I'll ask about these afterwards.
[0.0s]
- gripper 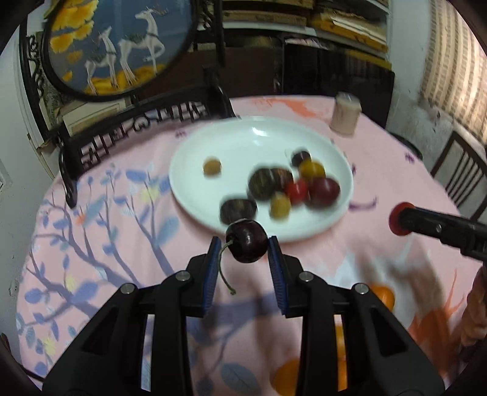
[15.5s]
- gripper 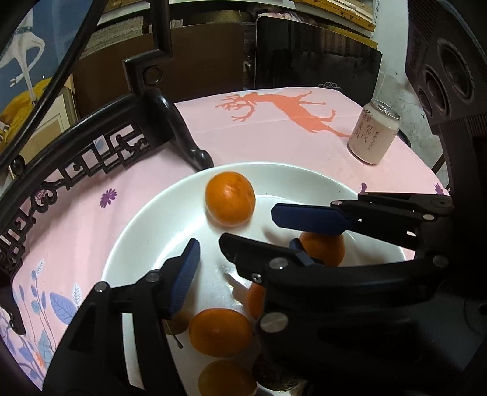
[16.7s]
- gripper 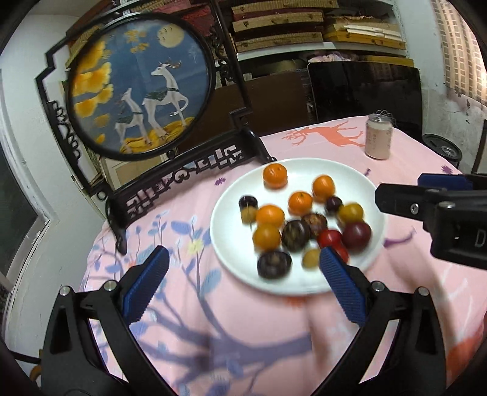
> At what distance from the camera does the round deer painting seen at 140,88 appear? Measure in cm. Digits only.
27.0
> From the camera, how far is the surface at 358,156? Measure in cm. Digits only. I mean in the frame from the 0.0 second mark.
32.0
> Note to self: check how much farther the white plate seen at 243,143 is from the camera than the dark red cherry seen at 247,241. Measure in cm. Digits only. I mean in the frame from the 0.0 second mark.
21.2
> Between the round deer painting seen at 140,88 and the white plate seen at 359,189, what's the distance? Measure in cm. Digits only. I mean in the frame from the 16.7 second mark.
42.3
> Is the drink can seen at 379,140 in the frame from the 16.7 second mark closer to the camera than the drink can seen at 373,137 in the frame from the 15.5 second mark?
No
